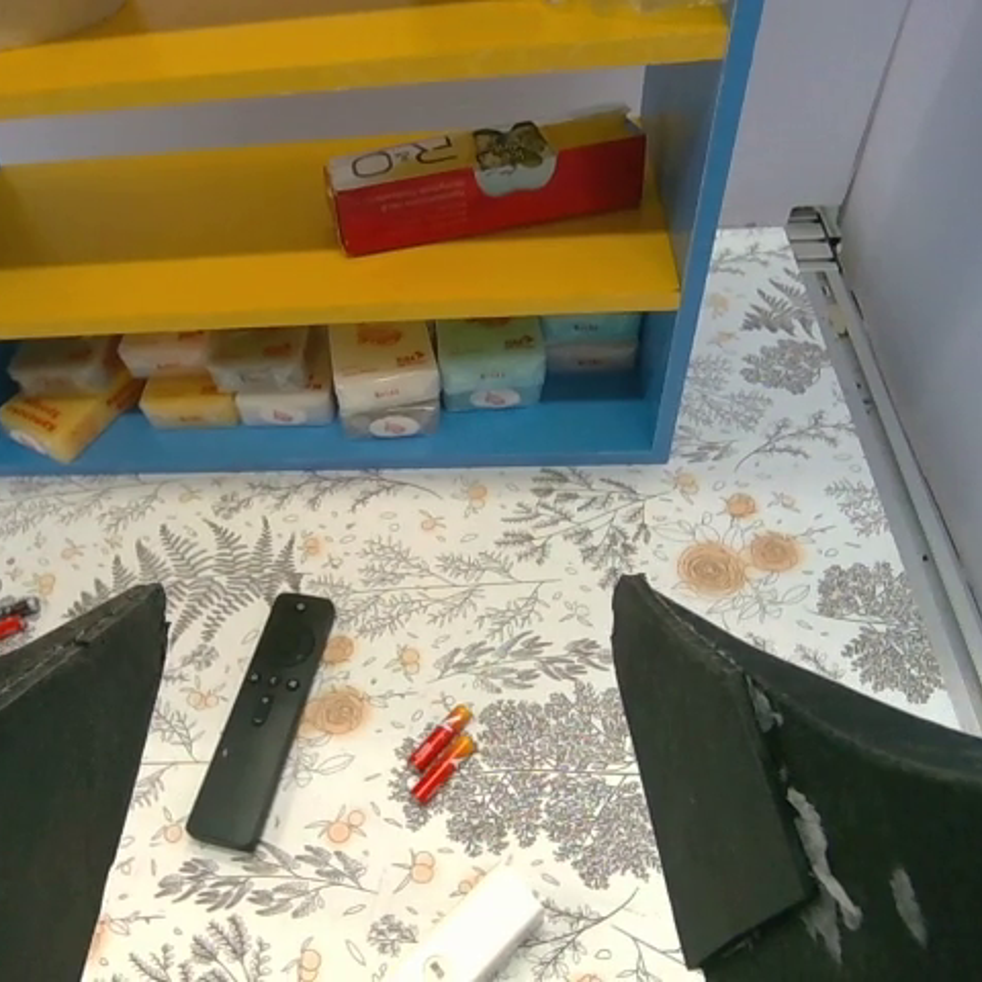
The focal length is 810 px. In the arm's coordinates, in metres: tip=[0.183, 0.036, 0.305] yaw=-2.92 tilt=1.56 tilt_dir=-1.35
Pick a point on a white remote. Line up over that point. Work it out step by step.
White remote: pixel (473, 942)
Going straight down, the gripper lands at: (467, 928)
Error right in the picture ≈ 0.002 m
Error up in the picture ≈ -0.006 m
Picture right, in the arm's axes = (cos(yaw), sin(yaw)) = (cos(-2.92), sin(-2.92)) = (-0.976, -0.220)
Picture up, in the arm's axes = (-sin(yaw), cos(yaw)) = (0.220, -0.976)
Move = error right × picture right + error up × picture up = 0.002 × (-0.976, -0.220) + (-0.006) × (0.220, -0.976) = (-0.003, 0.005) m
New position = tip + move = (0.183, 0.036) + (-0.003, 0.005) = (0.180, 0.041) m
Length of the move = √((-0.003)² + 0.005²) = 0.006 m
Lined up already (within 0.02 m)? 0.006 < 0.02, so yes
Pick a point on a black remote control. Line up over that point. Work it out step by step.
Black remote control: pixel (228, 817)
Going straight down, the gripper lands at: (467, 928)
Error right in the picture ≈ -0.121 m
Error up in the picture ≈ 0.057 m
Picture right, in the arm's axes = (cos(yaw), sin(yaw)) = (cos(-2.92), sin(-2.92)) = (-0.976, -0.220)
Picture up, in the arm's axes = (-sin(yaw), cos(yaw)) = (0.220, -0.976)
Move = error right × picture right + error up × picture up = -0.121 × (-0.976, -0.220) + 0.057 × (0.220, -0.976) = (0.131, -0.029) m
New position = tip + move = (0.183, 0.036) + (0.131, -0.029) = (0.314, 0.007) m
Length of the move = √(0.131² + (-0.029)²) = 0.134 m
Lined up already (within 0.02 m)? 0.134 ≥ 0.02, so no
